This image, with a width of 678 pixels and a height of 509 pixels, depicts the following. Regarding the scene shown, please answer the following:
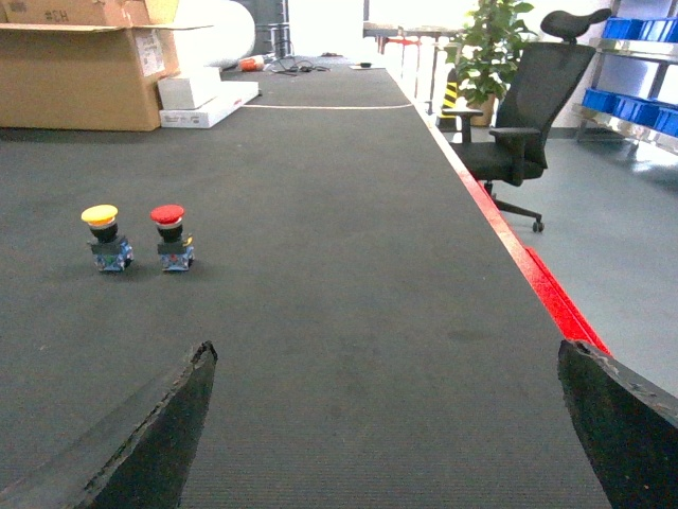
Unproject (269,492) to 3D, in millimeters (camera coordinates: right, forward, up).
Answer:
(-53, 298, -160)

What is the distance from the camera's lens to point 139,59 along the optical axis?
3.458 ft

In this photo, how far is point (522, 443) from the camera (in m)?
0.331

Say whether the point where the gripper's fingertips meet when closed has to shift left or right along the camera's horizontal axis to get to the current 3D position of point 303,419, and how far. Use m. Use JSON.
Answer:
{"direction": "left", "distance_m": 0.043}

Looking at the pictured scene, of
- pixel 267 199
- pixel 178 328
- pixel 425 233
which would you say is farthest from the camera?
pixel 267 199

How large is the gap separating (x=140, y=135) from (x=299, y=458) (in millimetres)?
1038

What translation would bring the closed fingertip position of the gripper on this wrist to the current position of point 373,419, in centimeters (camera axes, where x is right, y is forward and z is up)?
(1.4, 24.7, -10.4)

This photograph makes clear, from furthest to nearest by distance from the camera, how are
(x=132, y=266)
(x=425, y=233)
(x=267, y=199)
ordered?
1. (x=267, y=199)
2. (x=425, y=233)
3. (x=132, y=266)

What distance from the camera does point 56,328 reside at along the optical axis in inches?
17.33

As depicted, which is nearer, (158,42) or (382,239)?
(382,239)

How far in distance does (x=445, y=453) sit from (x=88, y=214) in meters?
0.461

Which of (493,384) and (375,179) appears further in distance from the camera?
(375,179)

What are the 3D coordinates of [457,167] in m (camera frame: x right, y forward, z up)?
(0.241, 0.923, 0.211)

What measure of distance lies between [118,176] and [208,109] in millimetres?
426

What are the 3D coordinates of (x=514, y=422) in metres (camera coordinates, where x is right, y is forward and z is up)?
(0.138, 0.348, -0.130)

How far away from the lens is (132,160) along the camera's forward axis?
92.8 centimetres

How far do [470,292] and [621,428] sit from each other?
43.8 centimetres

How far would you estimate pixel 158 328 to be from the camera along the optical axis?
441 millimetres

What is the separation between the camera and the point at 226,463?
1.033 feet

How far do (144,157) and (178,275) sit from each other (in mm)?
541

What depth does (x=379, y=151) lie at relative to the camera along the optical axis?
100.5 cm

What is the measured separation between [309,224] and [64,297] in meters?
0.336

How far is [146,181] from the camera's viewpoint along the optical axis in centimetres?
82.1

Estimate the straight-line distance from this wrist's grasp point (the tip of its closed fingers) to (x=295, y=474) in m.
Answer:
0.249

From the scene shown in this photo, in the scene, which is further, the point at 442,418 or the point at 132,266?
the point at 132,266

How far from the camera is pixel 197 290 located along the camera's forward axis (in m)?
0.502

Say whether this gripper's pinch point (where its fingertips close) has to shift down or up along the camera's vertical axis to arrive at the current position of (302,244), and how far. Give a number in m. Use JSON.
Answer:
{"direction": "up", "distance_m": 0.051}
